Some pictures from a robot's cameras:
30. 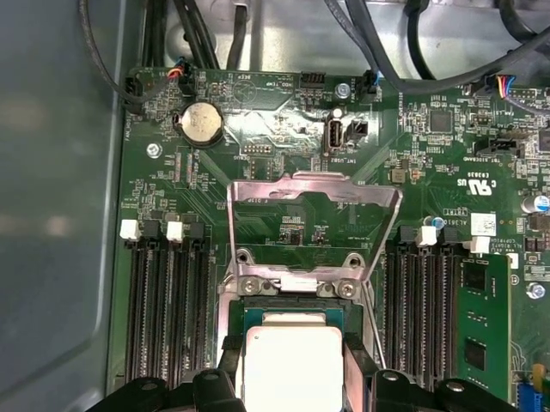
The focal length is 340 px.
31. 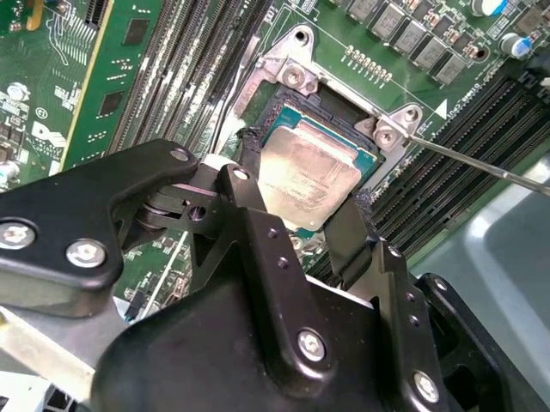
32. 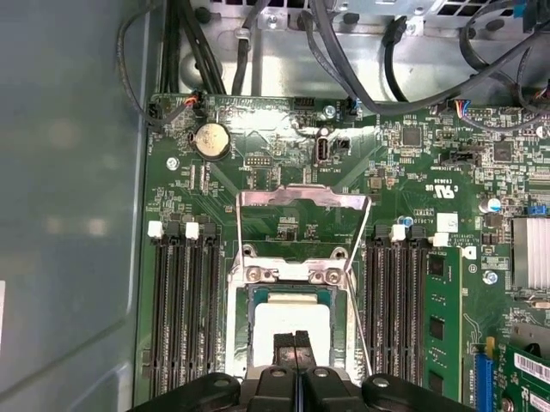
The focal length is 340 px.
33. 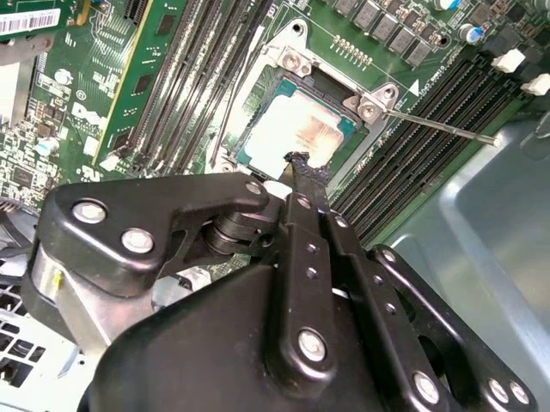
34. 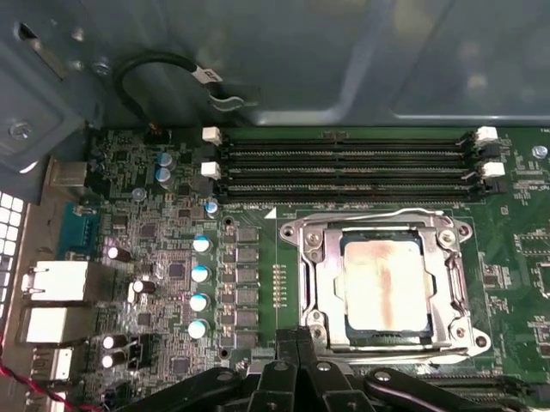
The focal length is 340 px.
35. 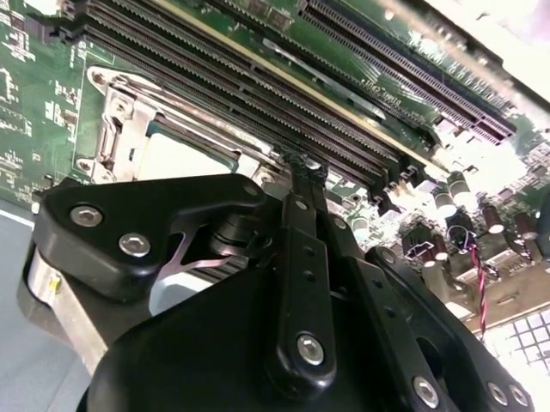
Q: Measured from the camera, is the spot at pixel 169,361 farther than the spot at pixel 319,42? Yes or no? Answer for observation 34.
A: Yes.
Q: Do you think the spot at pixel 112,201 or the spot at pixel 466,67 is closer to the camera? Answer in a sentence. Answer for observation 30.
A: Of the spot at pixel 112,201 and the spot at pixel 466,67, the lower depth value goes to the spot at pixel 112,201.
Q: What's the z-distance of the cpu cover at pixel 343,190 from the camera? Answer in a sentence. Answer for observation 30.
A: The camera sees the cpu cover at pixel 343,190 at a depth of 0.171 metres.
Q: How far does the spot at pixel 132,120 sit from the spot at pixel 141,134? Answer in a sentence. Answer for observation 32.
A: Going straight from the spot at pixel 141,134 to the spot at pixel 132,120 covers 0.013 metres.
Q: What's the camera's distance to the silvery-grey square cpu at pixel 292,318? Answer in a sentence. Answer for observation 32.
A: The camera is separated from the silvery-grey square cpu at pixel 292,318 by 0.193 metres.
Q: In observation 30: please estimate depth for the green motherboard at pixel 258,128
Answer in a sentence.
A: The camera sees the green motherboard at pixel 258,128 at a depth of 0.173 metres.
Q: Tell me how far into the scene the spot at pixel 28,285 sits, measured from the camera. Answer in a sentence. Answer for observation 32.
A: The distance from the camera to the spot at pixel 28,285 is 0.110 metres.
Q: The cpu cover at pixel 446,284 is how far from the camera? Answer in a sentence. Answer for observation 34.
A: The cpu cover at pixel 446,284 appears at a camera distance of 0.168 metres.
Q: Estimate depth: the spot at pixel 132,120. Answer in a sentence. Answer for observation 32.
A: The spot at pixel 132,120 lies at roughly 0.190 metres from the camera.
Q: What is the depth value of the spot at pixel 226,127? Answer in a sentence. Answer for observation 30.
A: The depth of the spot at pixel 226,127 is 0.173 metres.
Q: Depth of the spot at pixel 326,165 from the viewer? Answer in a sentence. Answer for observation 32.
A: The distance from the camera to the spot at pixel 326,165 comes out to 0.208 metres.
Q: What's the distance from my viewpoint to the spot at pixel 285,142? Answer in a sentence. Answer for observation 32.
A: The spot at pixel 285,142 appears at a camera distance of 0.209 metres.
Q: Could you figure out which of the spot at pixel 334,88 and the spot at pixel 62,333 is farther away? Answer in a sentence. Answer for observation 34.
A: Comparing the spot at pixel 62,333 and the spot at pixel 334,88, the more distant object is the spot at pixel 334,88.
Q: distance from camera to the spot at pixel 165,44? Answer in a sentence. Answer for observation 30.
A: The depth of the spot at pixel 165,44 is 0.192 metres.
